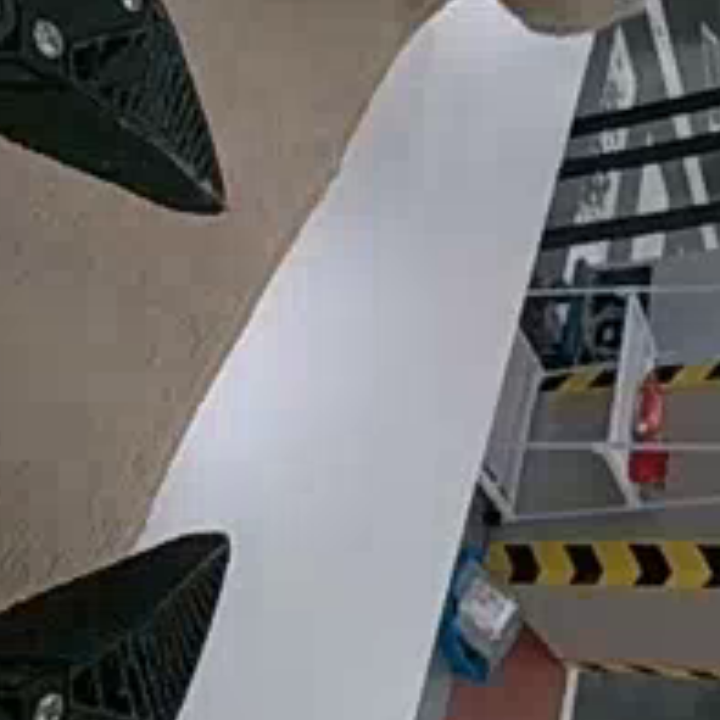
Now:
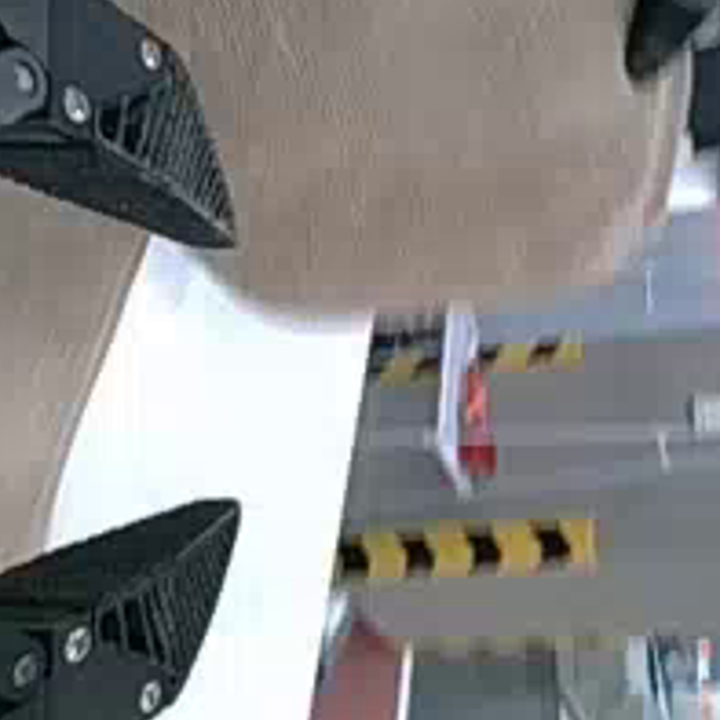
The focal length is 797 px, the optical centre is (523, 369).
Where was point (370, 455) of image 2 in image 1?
[541, 461]
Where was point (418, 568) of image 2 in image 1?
[586, 580]
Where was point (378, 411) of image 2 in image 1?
[551, 418]
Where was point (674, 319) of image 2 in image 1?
out of view
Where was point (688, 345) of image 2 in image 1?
out of view
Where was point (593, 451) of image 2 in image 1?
out of view
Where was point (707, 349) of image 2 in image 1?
out of view
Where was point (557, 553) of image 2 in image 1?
out of view
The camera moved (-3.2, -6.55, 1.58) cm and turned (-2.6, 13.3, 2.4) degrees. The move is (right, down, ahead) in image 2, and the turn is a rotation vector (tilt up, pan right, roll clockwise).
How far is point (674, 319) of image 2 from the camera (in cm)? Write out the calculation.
Match in image 1: out of view, so can't triangulate
Depth by eye ≈ 245.2 cm
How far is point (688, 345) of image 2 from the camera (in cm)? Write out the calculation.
Match in image 1: out of view, so can't triangulate
Depth by eye ≈ 239.8 cm
